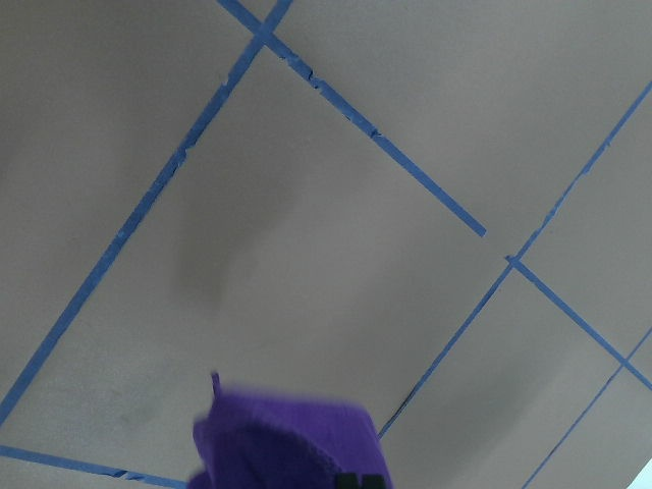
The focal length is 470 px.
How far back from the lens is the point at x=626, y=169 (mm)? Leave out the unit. 600
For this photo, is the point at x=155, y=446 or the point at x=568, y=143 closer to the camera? point at x=155, y=446
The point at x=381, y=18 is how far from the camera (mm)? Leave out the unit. 385
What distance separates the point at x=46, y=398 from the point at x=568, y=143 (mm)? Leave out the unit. 579
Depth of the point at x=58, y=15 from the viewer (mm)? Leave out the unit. 295
